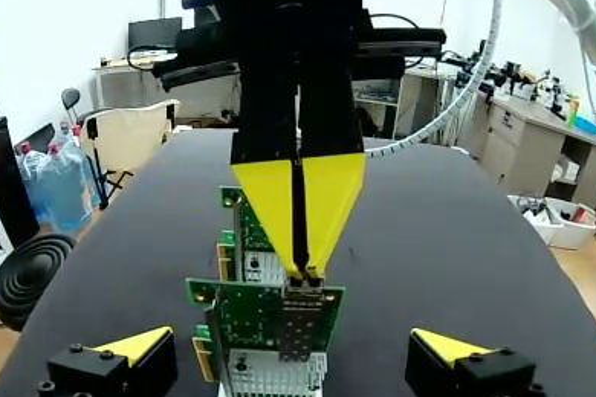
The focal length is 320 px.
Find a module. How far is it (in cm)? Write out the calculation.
Pixel: (263, 339)
Opposite edges: (189, 287), (335, 320)
Size in the image = √((335 − 189)² + (320 − 287)²) = 150 px
Real size ≈ 6.4 cm
Distance = focal length × real size / size in the image = 320 × 6.4 / 150 = 13.7 cm
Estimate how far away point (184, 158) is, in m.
0.572
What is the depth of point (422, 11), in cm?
233.5
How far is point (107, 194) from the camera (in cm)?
160.6
